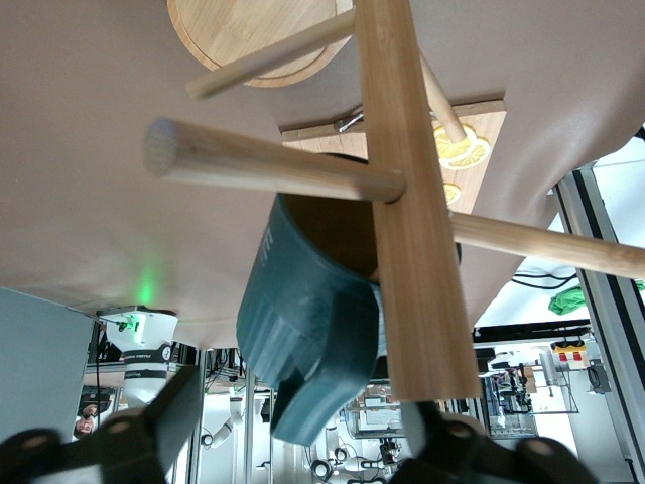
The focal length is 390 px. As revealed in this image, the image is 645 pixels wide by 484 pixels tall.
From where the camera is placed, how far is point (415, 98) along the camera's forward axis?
0.432 ft

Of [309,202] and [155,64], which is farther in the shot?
[155,64]

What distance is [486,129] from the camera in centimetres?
42.1

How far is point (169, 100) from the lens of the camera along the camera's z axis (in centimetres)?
38.7

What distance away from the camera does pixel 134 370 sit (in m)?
1.06

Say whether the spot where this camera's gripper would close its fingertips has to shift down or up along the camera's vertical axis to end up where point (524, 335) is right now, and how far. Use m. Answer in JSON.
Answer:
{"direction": "down", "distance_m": 0.410}

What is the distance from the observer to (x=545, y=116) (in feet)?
1.40

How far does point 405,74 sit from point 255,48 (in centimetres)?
23.4

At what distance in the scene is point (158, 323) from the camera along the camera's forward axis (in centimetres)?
112.3

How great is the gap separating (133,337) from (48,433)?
3.614 ft

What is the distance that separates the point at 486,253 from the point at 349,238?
73.6 centimetres

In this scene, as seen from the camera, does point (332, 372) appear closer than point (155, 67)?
Yes

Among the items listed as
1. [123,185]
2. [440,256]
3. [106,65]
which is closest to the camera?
[440,256]

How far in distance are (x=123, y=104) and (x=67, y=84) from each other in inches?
1.90

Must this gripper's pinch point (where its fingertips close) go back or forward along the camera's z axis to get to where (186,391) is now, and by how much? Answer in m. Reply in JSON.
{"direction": "back", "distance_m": 0.026}

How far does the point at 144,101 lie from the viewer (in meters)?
0.39

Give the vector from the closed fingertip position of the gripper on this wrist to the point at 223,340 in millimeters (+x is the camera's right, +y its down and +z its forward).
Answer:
(-413, 326, 1449)

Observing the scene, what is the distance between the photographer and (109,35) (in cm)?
31.8

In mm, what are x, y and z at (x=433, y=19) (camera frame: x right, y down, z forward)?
(89, -186, 319)

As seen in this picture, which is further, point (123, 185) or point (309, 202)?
point (123, 185)

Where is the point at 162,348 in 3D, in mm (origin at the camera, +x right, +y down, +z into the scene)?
(-468, 293, 1118)

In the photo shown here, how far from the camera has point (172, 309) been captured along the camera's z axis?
3.671 feet

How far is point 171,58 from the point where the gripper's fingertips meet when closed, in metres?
0.31

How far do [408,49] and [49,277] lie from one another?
0.95 metres

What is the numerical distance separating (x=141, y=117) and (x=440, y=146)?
12.83 inches

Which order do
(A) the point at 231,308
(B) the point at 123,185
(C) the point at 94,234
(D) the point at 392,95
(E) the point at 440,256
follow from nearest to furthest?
(E) the point at 440,256 < (D) the point at 392,95 < (B) the point at 123,185 < (C) the point at 94,234 < (A) the point at 231,308

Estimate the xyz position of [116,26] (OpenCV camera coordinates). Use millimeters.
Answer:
(-168, -176, 311)
